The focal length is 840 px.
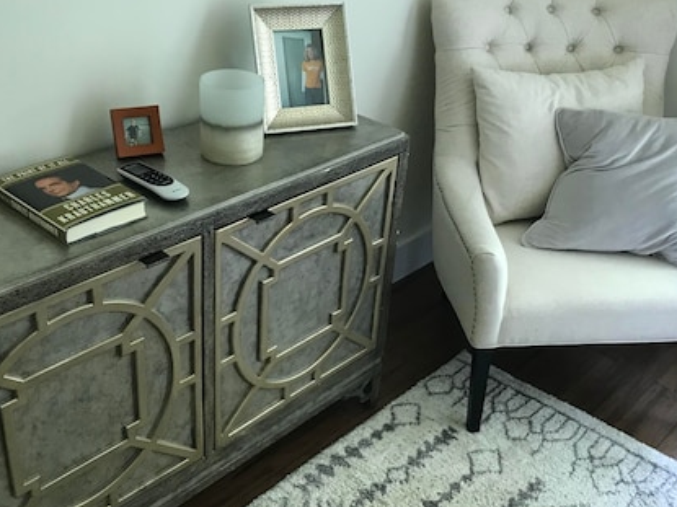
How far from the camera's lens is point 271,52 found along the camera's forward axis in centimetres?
185

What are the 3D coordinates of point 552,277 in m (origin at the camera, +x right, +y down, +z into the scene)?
(0.52, 0.06, 2.05)

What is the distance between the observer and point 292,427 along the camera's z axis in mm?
1986

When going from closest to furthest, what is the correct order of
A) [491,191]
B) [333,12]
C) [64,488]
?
[64,488] → [333,12] → [491,191]

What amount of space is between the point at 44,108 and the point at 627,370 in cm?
176

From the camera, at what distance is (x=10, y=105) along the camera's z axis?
1.54 metres

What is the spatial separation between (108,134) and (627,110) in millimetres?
1400

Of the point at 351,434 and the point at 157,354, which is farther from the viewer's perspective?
the point at 351,434

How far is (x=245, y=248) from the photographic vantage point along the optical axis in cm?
161

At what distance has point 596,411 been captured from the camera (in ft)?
7.50

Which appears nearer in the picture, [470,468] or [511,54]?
[470,468]

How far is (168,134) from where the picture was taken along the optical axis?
182 centimetres

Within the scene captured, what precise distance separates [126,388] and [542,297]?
100 centimetres

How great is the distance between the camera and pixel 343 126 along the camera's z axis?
192 cm

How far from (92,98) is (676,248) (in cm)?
145

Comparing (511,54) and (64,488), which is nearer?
(64,488)

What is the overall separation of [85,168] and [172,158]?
0.68 ft

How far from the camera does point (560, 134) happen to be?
2.22 meters

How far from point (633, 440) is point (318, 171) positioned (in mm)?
1129

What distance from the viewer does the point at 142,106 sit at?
1.71 m

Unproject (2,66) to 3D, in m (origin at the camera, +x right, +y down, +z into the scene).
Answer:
(-0.61, -0.34, 1.50)

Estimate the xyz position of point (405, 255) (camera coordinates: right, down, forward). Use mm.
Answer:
(219, 6, 2780)

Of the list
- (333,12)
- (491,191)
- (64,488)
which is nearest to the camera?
(64,488)
